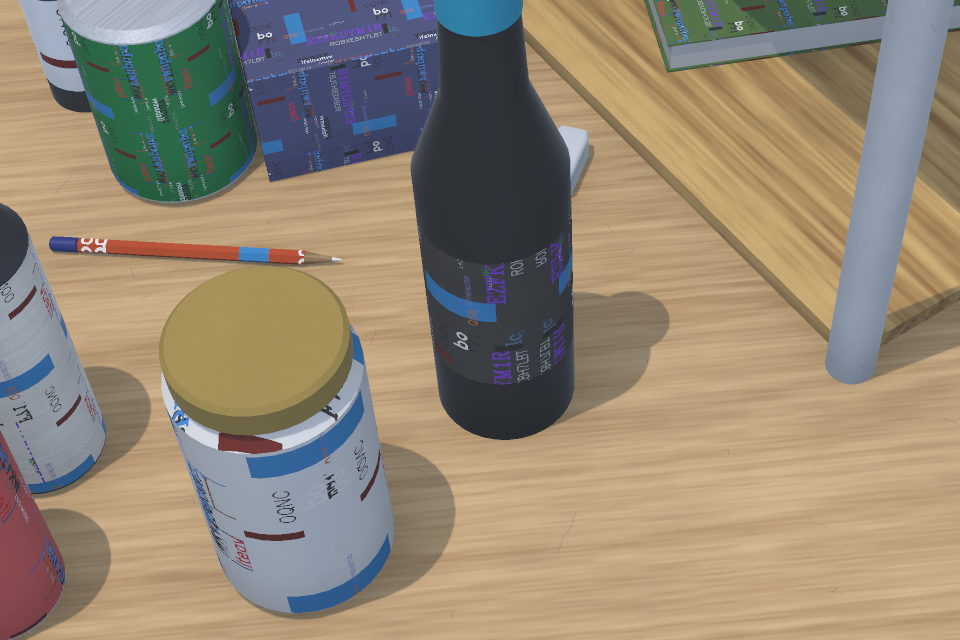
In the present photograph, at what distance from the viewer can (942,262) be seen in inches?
29.26

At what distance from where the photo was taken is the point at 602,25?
0.856 metres

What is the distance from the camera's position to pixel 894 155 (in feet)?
1.988

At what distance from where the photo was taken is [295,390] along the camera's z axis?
55.7 cm

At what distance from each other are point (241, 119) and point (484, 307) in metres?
0.213

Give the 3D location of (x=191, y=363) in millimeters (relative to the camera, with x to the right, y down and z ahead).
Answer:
(-99, 15, 567)

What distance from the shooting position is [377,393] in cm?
72.6

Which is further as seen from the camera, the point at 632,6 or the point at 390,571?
the point at 632,6

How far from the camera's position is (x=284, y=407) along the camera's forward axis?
55.5 cm

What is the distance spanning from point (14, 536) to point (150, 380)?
134 mm

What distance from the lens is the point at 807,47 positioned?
32.81 inches

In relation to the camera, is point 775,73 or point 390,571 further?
point 775,73

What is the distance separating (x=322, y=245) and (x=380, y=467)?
0.590 ft

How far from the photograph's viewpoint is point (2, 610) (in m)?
0.639

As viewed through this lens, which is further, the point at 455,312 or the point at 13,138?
the point at 13,138

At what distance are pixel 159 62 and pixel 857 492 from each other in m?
0.354

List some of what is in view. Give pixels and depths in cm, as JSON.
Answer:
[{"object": "jar", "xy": [279, 436], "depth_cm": 56.6}, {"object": "can", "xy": [164, 93], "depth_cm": 74.6}]

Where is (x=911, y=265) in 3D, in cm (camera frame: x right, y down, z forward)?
(19.4, -2.5, 74.3)
